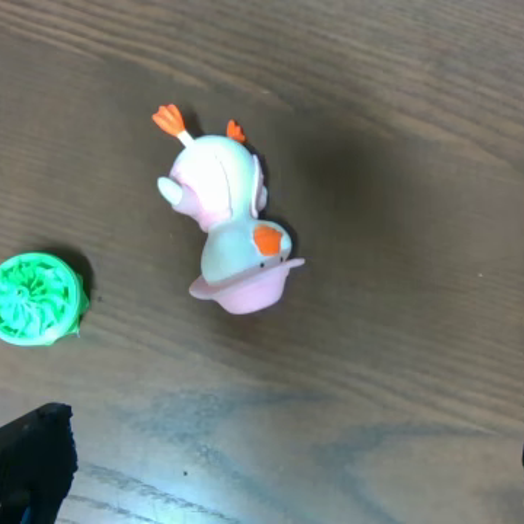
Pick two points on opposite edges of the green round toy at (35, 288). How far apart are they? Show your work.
True size ≈ 5.1 cm
Edge pixels: (35, 253), (35, 345)
Size in pixels = 345 - 253 = 92 px
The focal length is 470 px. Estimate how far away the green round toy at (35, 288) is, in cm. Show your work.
Distance = focal length × true size / size in pixels = 470 × 5.1 / 92 = 26.1 cm
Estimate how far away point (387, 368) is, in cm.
29.6
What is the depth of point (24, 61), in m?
0.319
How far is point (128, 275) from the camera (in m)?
0.293
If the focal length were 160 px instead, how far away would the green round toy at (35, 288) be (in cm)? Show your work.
Distance = focal length × true size / size in pixels = 160 × 5.1 / 92 = 8.9 cm
